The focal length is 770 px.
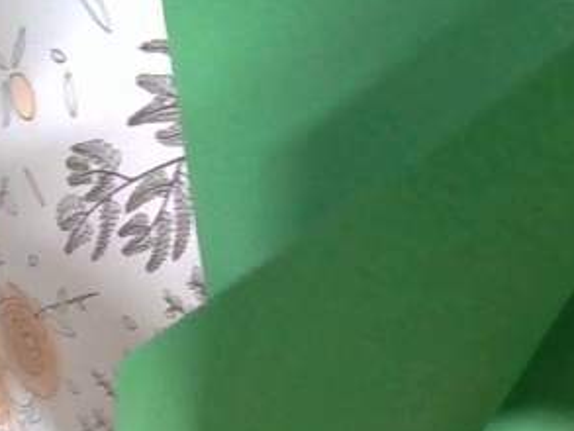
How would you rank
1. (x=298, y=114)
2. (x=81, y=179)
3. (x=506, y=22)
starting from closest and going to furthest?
(x=506, y=22) < (x=298, y=114) < (x=81, y=179)

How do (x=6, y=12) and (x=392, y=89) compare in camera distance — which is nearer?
(x=392, y=89)

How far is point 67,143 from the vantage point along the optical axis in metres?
0.147

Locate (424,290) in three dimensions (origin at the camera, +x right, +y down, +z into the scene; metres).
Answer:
(0.014, 0.008, 0.078)

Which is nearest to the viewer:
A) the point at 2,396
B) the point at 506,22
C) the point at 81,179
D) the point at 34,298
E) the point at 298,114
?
the point at 506,22

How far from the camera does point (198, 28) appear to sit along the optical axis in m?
0.108

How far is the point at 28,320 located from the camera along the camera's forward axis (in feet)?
0.602

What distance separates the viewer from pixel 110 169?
0.139m

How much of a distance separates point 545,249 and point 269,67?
0.143ft

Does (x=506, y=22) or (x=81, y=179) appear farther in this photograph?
(x=81, y=179)

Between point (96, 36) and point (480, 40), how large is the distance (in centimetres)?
7.5

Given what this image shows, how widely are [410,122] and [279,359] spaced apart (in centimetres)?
3.0

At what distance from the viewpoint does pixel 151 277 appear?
13.8 centimetres

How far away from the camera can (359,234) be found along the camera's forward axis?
0.257ft

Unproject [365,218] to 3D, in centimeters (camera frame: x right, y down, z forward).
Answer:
(0.8, 0.0, 7.8)

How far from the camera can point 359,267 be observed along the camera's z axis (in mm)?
79

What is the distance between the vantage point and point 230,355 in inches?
3.33

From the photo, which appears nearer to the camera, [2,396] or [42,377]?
[42,377]

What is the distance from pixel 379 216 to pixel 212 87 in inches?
1.59

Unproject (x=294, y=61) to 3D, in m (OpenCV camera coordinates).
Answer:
(0.001, -0.019, 0.095)

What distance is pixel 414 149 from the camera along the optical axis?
8.5 cm

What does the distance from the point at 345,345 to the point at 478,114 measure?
0.028 metres
